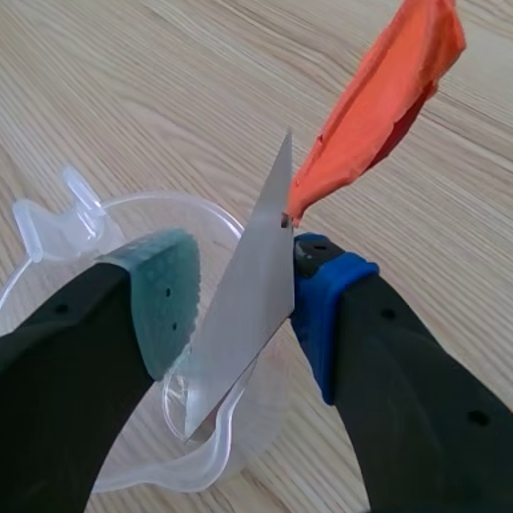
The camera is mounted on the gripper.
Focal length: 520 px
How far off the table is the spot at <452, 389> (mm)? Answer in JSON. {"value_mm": 148}
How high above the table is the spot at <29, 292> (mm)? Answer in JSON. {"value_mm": 82}
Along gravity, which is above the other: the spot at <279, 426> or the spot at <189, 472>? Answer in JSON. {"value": "spot at <189, 472>"}
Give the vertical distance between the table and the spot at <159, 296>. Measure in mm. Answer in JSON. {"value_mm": 128}
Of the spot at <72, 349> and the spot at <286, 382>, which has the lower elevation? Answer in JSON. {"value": "spot at <286, 382>"}
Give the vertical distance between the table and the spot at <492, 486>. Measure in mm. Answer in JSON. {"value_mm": 157}
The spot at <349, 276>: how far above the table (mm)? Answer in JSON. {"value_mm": 132}
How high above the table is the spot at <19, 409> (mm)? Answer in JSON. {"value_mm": 157}
